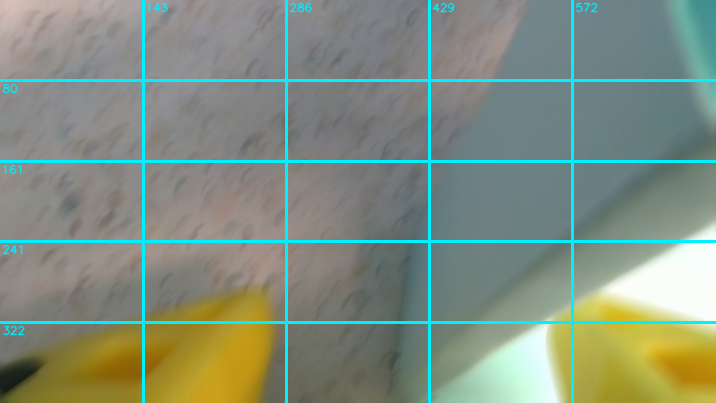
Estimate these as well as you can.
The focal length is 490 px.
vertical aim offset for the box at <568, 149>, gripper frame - 4.7 cm up
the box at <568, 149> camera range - 5.4 cm
